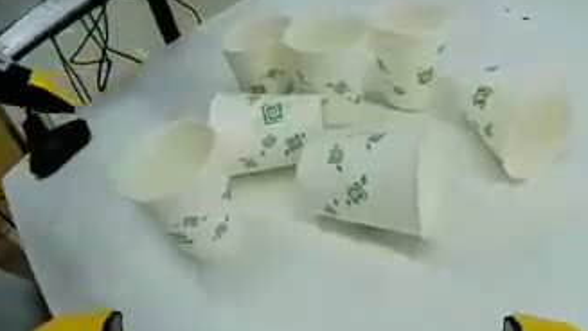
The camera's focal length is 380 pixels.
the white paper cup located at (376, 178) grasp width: 5.7 cm
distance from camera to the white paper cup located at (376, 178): 21.2 cm
